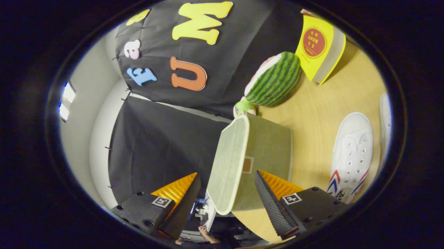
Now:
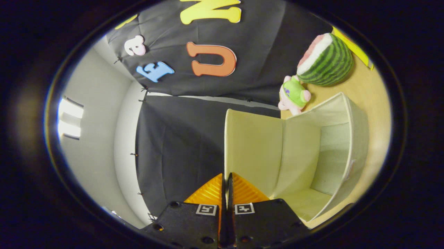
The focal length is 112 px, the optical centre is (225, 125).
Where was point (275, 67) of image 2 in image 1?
[237, 88]
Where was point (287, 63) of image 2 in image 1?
hidden
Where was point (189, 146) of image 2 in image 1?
[157, 148]
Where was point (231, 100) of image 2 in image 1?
[200, 113]
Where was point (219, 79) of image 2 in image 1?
[191, 92]
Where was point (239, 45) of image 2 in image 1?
[210, 65]
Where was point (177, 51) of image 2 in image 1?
[162, 62]
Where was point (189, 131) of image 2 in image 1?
[159, 135]
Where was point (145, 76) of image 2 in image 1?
[132, 78]
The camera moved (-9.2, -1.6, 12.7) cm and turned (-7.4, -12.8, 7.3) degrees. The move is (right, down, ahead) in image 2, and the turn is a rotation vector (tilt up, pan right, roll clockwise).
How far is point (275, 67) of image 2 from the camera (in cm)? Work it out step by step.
Same point in image 1: (237, 88)
Lens distortion: too large to triangulate
Depth ≈ 52.1 cm
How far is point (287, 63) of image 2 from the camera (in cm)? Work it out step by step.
Same point in image 1: hidden, so can't triangulate
Depth ≈ 45.2 cm
